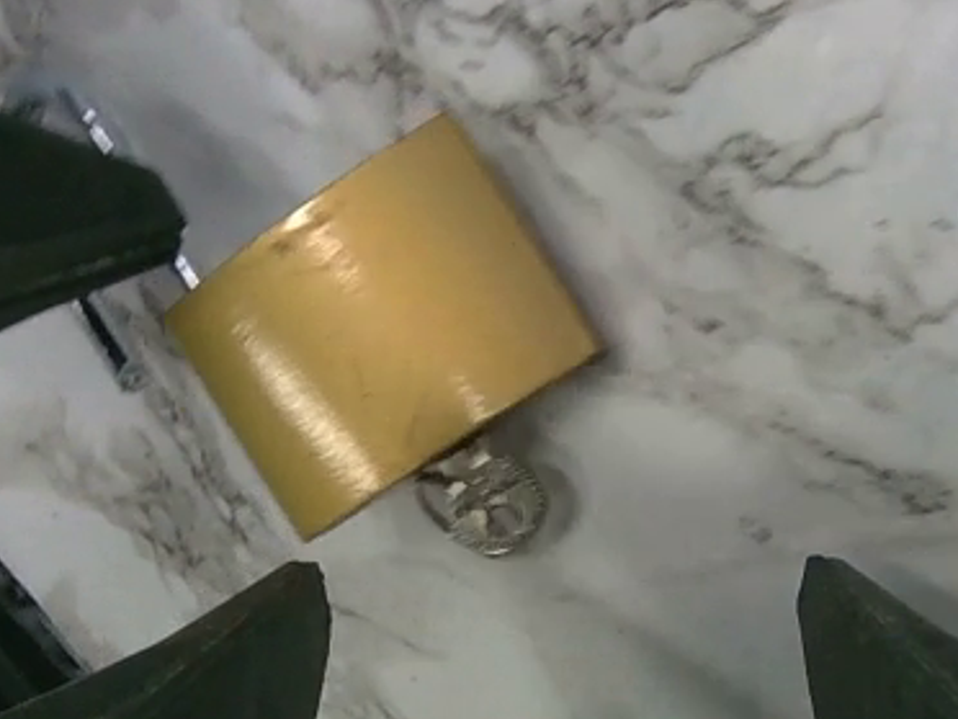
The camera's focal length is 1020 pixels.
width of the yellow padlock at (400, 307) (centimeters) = 6.1
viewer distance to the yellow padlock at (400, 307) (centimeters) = 16.5
